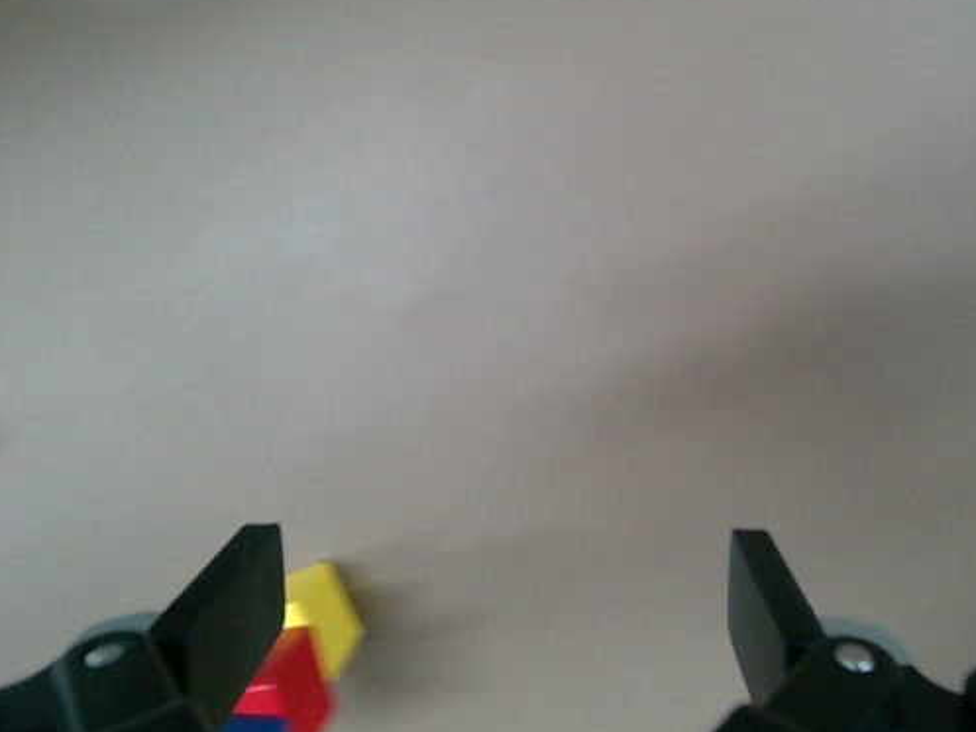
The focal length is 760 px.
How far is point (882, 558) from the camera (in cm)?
42.2
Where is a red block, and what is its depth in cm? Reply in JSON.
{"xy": [287, 689], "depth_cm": 35.2}
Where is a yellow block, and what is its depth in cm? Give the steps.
Position in the image: (317, 601)
Opposite edges: (300, 570), (342, 669)
Apparent span = sqrt((342 - 300)^2 + (669 - 570)^2) = 108 px
Real span: about 5.9 cm
Distance from the camera = focal length * real span / apparent span = 760 * 5.9 / 108 = 41.5 cm
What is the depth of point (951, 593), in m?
0.421
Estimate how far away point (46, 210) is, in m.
0.431
